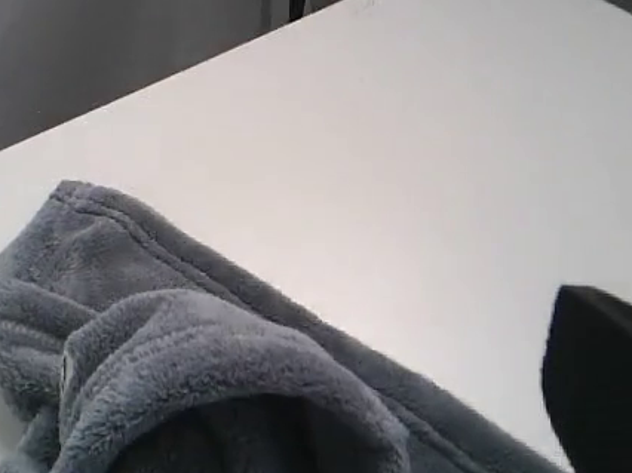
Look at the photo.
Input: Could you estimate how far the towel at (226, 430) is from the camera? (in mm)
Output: approximately 237 millimetres
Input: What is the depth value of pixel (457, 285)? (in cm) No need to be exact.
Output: approximately 36 centimetres
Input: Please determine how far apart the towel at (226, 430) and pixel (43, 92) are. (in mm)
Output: approximately 742 millimetres
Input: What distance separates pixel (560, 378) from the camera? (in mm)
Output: approximately 104 millimetres
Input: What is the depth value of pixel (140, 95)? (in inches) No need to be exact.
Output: approximately 17 inches
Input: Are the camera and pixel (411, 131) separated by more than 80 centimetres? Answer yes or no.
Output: no
